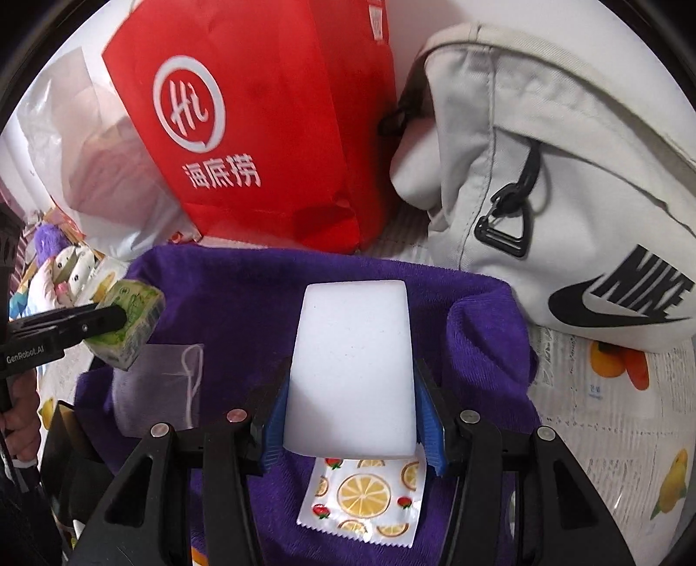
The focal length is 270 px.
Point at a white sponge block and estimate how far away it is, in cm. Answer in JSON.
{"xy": [351, 402], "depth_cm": 9.0}
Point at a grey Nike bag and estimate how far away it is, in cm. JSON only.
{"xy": [549, 183], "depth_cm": 9.9}
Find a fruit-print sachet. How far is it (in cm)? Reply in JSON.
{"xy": [361, 500], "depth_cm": 11.3}
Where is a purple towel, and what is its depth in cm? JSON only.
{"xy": [235, 301], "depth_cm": 20.9}
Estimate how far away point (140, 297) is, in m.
0.163
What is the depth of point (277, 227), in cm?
20.7
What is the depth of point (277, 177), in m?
0.164
